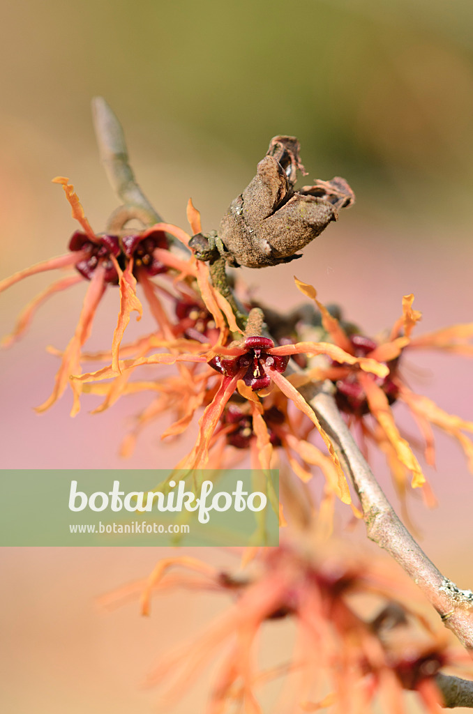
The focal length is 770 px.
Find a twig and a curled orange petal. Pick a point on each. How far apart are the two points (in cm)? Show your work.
Twig: pixel (118, 159), depth ≈ 8.4 cm
Curled orange petal: pixel (77, 344), depth ≈ 7.8 cm
Offset in the image plane ≈ 2.0 cm
Depth offset = 8.4 - 7.8 = 0.6 cm
Total distance = √(offset in the image plane² + depth offset²) = √(2.0² + 0.6²) = 2.1 cm
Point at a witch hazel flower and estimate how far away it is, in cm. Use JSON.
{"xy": [252, 383], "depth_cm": 7.0}
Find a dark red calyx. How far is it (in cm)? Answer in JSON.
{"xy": [354, 388], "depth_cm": 8.0}
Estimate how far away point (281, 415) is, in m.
0.077
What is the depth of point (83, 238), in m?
0.081
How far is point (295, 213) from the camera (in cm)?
6.3
